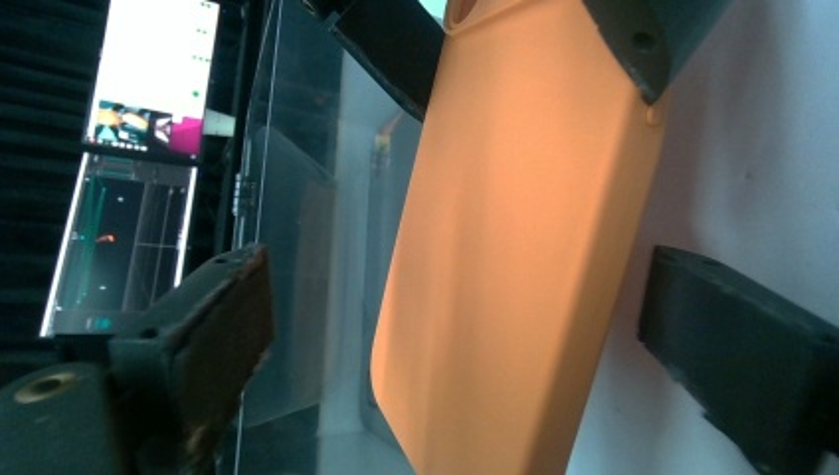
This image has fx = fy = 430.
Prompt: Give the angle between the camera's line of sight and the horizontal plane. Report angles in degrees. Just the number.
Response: 30

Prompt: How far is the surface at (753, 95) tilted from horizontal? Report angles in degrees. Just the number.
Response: 0

